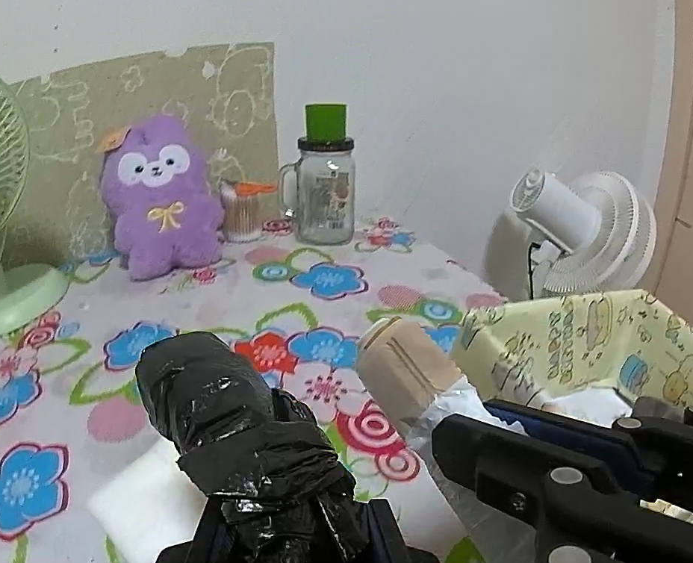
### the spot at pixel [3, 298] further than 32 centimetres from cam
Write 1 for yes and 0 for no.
1

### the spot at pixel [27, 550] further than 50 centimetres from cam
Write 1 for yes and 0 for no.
0

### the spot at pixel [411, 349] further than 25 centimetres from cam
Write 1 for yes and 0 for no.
0

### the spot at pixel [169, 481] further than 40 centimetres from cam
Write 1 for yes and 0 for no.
0

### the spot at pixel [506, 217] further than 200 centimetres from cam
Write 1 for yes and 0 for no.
0

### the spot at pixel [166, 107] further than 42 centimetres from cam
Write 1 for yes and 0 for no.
1

